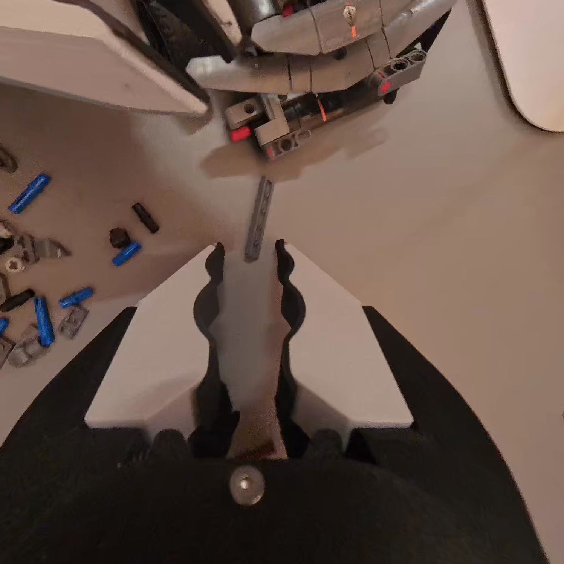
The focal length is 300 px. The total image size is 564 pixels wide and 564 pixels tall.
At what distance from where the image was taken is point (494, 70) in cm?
16.9

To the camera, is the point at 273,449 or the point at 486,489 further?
the point at 273,449

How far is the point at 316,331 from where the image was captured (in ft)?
0.28

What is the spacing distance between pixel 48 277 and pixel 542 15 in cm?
28.5

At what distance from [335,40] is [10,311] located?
189 mm

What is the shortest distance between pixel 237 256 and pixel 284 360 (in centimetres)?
9.0

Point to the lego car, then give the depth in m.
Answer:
(327, 19), 0.103 m

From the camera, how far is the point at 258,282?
0.526 ft

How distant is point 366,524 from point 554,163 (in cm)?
21.2

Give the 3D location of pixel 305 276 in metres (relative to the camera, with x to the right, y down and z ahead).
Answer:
(0.008, -0.002, 0.109)

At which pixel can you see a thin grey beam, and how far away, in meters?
(259, 218), 0.155 meters

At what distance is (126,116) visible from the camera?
0.14 m

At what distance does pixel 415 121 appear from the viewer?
166mm

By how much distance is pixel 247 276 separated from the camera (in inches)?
6.26

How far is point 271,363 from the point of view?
0.542ft

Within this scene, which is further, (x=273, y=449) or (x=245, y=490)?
(x=273, y=449)

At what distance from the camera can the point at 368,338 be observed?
86 mm

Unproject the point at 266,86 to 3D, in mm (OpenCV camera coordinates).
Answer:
(-7, -75, 115)
